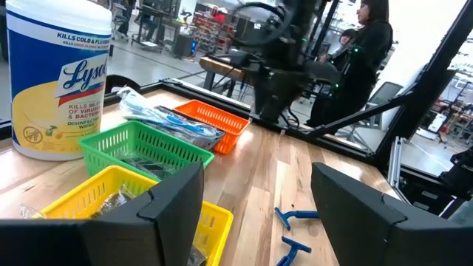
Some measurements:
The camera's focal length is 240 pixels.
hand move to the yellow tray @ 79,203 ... Left: 169 millimeters, then down: 89 millimeters, then forward: 102 millimeters.
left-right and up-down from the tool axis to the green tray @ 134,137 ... Left: 187 millimeters, then down: 86 millimeters.
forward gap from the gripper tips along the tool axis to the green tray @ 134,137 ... 279 millimeters.
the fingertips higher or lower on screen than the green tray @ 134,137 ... Lower.
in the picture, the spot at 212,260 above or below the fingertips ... Below.
